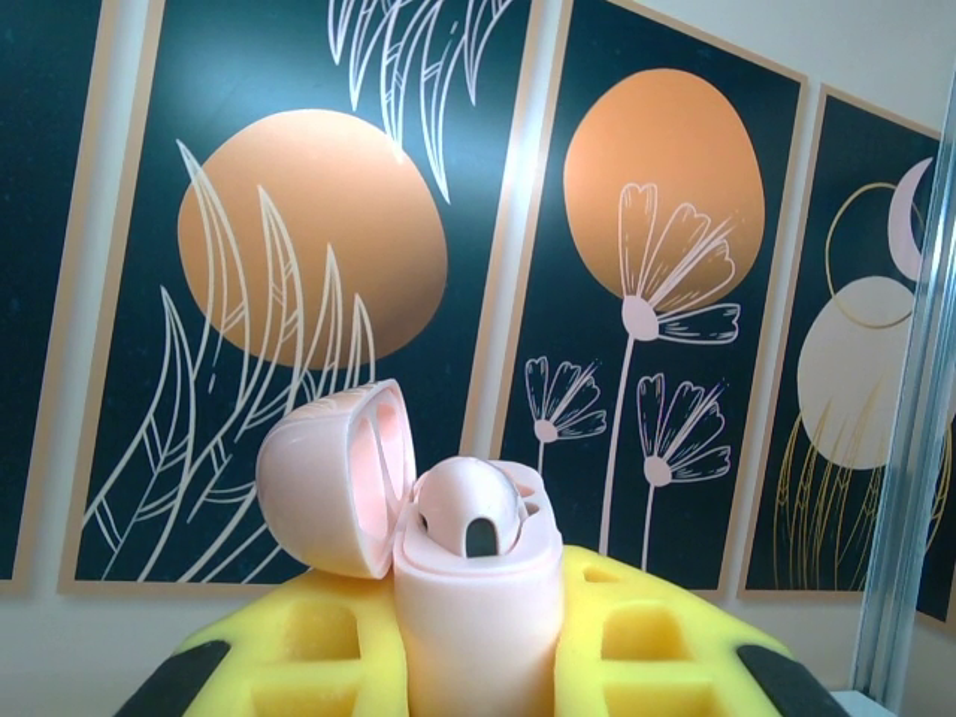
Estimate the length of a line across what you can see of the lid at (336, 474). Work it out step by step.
Actual size: about 2.4 cm
Edges: (320, 400), (359, 577)
Size in pixels = sqrt((359 - 320)^2 + (577 - 400)^2) = 181 px
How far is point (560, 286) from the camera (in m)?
0.603
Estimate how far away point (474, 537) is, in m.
0.066
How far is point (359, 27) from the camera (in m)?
0.519
